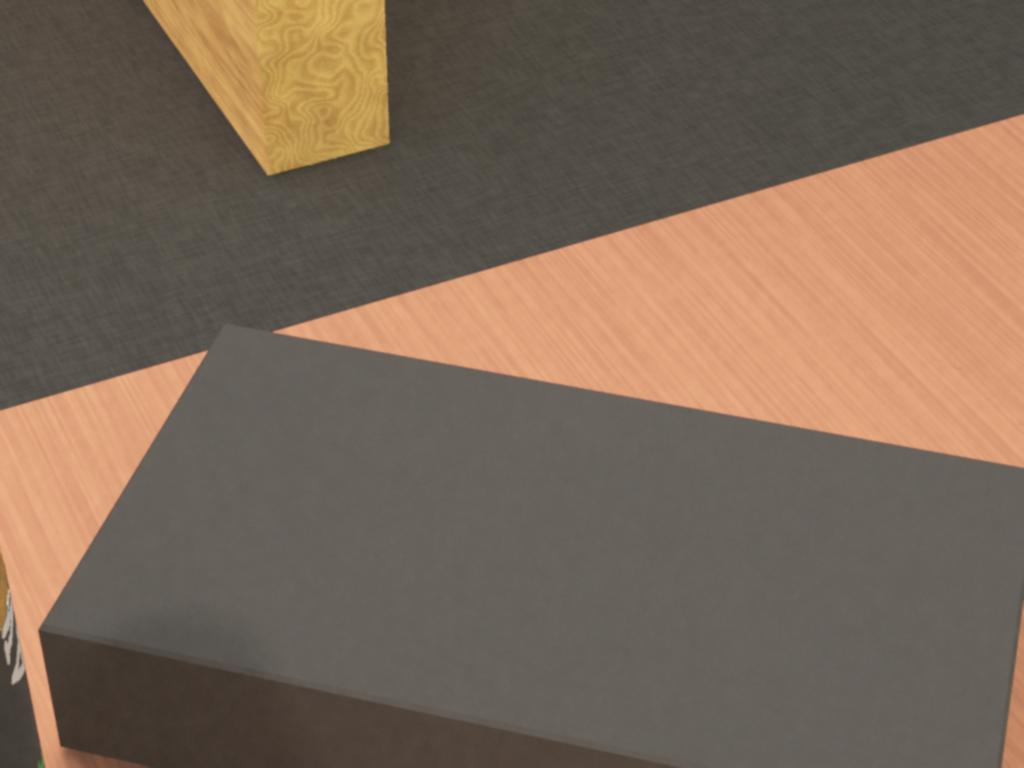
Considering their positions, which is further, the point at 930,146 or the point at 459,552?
the point at 930,146

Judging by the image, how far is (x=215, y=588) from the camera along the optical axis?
37.6 cm

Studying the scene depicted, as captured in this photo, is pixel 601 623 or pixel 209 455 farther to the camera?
pixel 209 455

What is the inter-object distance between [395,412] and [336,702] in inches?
2.77

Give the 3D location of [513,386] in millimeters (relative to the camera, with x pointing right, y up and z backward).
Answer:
(0, 0, -418)

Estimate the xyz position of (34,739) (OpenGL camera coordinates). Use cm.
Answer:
(-6.4, -4.8, -29.3)

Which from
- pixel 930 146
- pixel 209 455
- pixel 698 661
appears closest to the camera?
pixel 698 661

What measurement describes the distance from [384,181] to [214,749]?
146.1cm

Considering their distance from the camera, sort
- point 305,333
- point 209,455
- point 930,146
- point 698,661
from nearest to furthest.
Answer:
point 698,661
point 209,455
point 305,333
point 930,146

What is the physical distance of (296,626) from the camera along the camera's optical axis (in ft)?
1.21

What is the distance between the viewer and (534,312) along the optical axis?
0.49 m

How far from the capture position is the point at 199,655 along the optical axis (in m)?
0.36

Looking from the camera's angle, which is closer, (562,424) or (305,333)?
(562,424)

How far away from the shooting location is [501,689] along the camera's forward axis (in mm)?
358

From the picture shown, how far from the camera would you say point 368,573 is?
37.9 centimetres

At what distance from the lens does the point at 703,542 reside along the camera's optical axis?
1.264 ft

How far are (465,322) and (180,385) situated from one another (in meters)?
0.06

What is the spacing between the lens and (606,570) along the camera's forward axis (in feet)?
1.25

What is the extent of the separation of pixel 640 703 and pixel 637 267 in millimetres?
164

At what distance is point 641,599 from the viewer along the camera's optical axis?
0.37 meters

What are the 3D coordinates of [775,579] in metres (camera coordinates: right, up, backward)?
(0.046, -0.034, -0.378)

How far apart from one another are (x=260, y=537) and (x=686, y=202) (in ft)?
4.71

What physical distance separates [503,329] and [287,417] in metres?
0.08
